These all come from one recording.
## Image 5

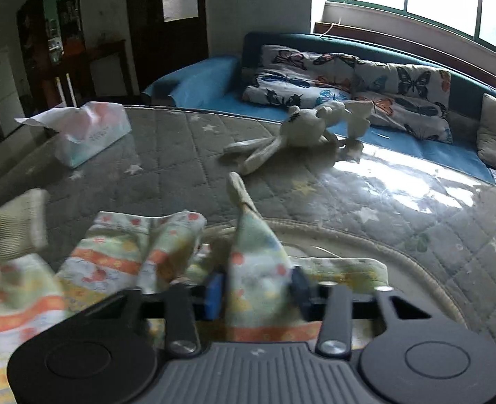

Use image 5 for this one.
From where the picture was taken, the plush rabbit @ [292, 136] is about 31cm away.
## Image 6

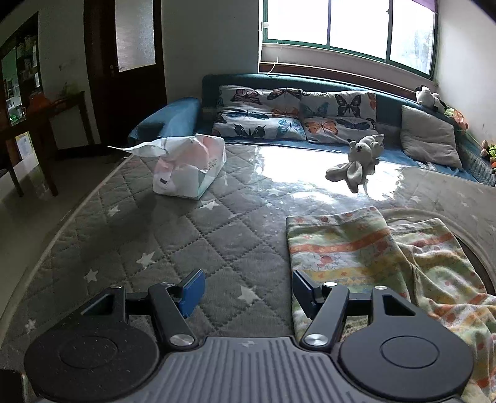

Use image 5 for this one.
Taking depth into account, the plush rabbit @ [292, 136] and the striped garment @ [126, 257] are 23cm apart.
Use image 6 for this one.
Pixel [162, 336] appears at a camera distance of 6cm.
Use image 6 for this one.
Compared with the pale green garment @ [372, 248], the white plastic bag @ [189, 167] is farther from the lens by 7cm.
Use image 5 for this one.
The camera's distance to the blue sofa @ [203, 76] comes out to 120cm.
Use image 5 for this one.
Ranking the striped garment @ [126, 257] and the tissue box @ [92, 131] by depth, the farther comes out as the tissue box.
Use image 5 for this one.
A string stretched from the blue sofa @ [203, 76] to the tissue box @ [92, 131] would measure 102cm.
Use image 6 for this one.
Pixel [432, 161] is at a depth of 128cm.
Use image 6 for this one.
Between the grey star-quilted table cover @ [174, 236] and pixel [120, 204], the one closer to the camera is the grey star-quilted table cover @ [174, 236].
